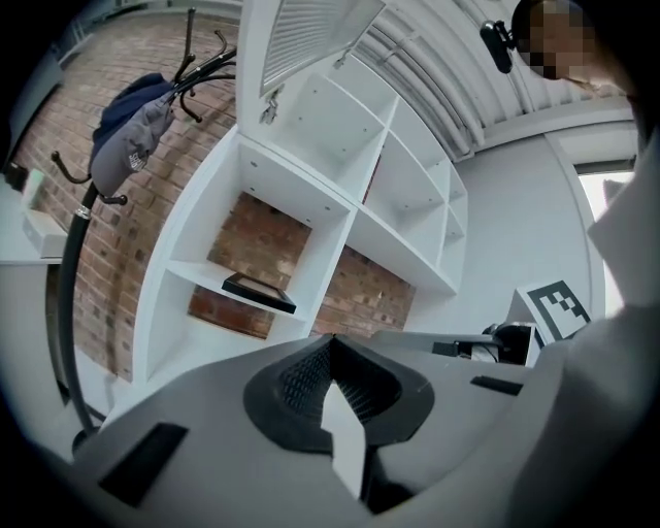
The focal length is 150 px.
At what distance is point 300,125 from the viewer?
1.591 feet

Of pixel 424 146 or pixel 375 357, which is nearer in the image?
pixel 375 357

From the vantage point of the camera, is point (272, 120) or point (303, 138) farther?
point (303, 138)

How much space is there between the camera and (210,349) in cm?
34.4

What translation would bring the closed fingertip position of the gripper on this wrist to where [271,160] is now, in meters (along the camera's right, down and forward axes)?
(-0.119, -0.242, 0.143)

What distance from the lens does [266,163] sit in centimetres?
26.7

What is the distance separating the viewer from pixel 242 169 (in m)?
0.309

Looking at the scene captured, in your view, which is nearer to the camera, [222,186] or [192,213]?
[192,213]

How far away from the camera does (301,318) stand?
0.951 ft

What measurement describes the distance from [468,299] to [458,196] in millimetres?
686

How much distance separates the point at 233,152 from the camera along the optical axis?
22.5 cm

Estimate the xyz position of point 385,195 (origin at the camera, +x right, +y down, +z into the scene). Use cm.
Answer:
(26.7, -32.1, 71.1)

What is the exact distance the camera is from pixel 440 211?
0.586 meters

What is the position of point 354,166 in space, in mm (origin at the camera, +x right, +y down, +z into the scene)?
(76, -305, 457)

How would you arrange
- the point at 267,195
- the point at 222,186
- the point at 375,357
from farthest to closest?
the point at 267,195 > the point at 222,186 > the point at 375,357

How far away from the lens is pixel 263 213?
533mm

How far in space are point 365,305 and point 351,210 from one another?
565 millimetres

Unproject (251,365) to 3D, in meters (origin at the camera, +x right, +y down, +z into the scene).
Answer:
(-0.037, 0.048, 0.059)

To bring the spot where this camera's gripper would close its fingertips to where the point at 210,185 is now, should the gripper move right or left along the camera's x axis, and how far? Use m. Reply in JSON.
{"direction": "left", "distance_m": 0.215}

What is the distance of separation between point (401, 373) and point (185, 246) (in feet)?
1.145

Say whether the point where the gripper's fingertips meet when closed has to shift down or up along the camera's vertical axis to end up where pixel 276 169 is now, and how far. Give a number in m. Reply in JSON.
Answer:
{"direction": "up", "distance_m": 0.236}

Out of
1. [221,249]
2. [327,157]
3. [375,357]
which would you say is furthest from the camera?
[327,157]

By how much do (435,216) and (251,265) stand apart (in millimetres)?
781

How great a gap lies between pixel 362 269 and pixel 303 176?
0.551 metres

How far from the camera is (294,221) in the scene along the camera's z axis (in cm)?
58.8

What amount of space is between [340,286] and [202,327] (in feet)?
1.785

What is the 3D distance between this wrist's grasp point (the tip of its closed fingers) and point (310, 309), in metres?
0.192
